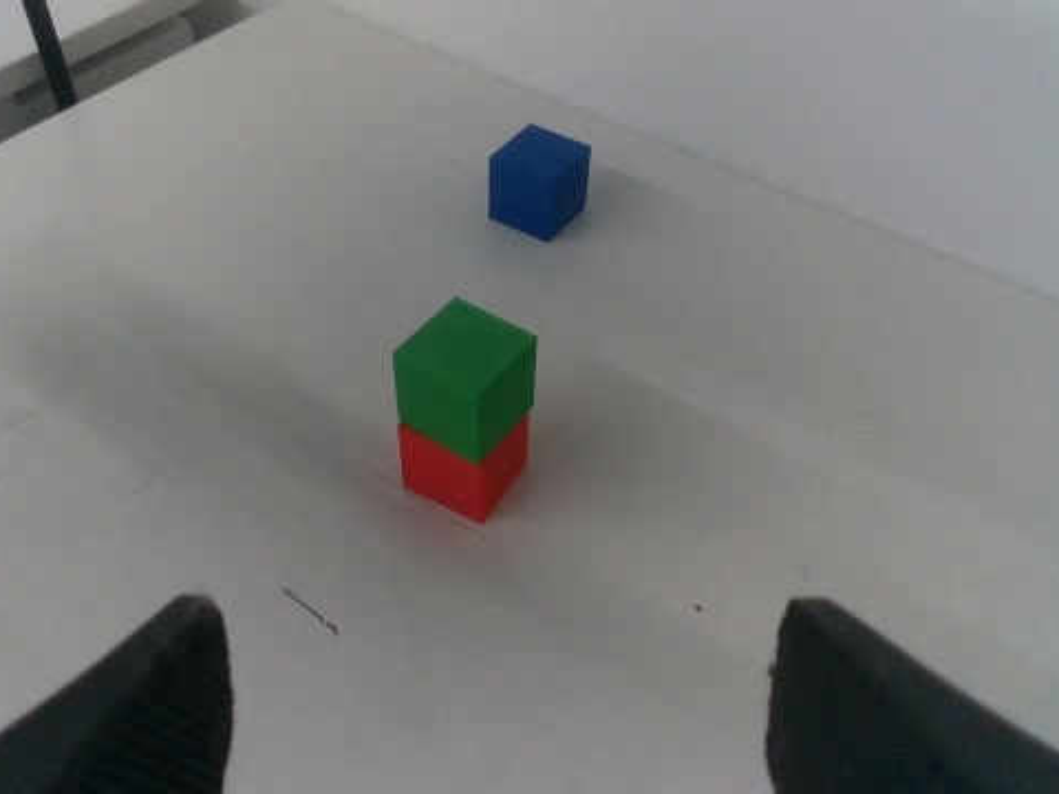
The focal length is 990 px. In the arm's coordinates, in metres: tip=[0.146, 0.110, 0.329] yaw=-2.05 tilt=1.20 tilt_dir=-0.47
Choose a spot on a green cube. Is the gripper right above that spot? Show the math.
Green cube: at (466, 360)
Where the gripper would land: below the image
Gap right in the image ≈ -0.001 m
Gap up in the image ≈ 0.293 m
Image right, in the arm's axes = (cos(yaw), sin(yaw)) = (cos(-2.05), sin(-2.05)) = (-0.461, -0.887)
Image up, in the arm's axes = (-sin(yaw), cos(yaw)) = (0.887, -0.461)
Move = gap right * image right + gap up * image up = -0.001 * (-0.461, -0.887) + 0.293 * (0.887, -0.461) = (0.260, -0.134) m
Target = tip + move = (0.146, 0.110) + (0.260, -0.134) = (0.406, -0.024) m
Length of the move = sqrt(0.260^2 + (-0.134)^2) = 0.292 m
Lined up (within 0.02 m)? 0.292 >= 0.02, so no
